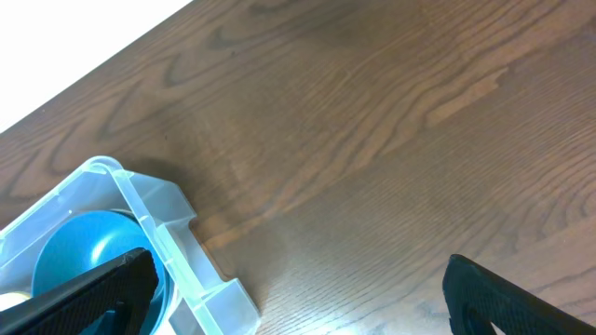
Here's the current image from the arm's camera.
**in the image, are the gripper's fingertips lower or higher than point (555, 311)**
The gripper's fingertips are higher in the image.

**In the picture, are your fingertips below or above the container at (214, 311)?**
The fingertips appear above the container at (214, 311) in the picture.

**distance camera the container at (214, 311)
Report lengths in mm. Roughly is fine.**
Approximately 314 millimeters.

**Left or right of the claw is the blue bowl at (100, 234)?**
The blue bowl? left.

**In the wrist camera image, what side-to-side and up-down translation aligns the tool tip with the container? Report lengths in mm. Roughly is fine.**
Translate 85 millimeters to the left and 197 millimeters down.

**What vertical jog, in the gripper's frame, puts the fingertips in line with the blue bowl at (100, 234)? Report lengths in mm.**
In the end effector's frame, the vertical correction needed to align with the blue bowl at (100, 234) is 172 millimeters down.

